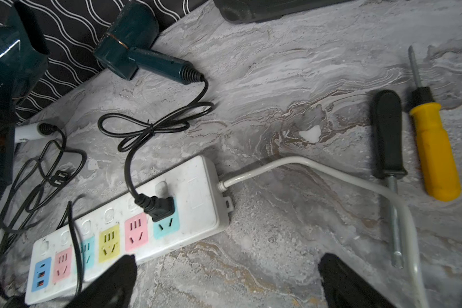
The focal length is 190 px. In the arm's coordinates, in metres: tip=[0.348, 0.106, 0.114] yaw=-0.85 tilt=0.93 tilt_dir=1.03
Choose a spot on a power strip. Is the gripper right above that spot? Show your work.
Power strip: pixel (117, 231)
Spot straight below the gripper: (277, 257)
Error right in the picture ≈ -0.182 m
Error up in the picture ≈ 0.023 m
Picture right, in the arm's axes = (cos(yaw), sin(yaw)) = (cos(-0.85), sin(-0.85)) = (0.660, -0.751)
Picture up, in the arm's axes = (-sin(yaw), cos(yaw)) = (0.751, 0.660)
Move = error right × picture right + error up × picture up = -0.182 × (0.660, -0.751) + 0.023 × (0.751, 0.660) = (-0.103, 0.152) m
Goal = tip + move = (0.348, 0.106) + (-0.103, 0.152) = (0.245, 0.258) m
Length of the move = √((-0.103)² + 0.152²) = 0.184 m
Lined up (within 0.02 m)? 0.184 ≥ 0.02, so no
